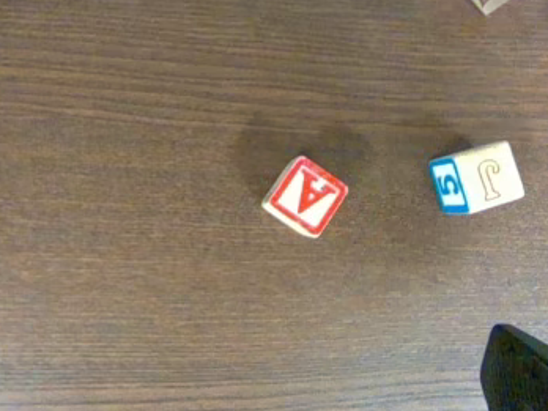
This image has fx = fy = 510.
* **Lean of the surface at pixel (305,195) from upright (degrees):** 89
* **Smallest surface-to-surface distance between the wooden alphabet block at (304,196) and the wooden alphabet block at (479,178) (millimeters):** 54
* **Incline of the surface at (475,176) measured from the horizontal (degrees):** 3
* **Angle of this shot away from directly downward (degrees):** 8
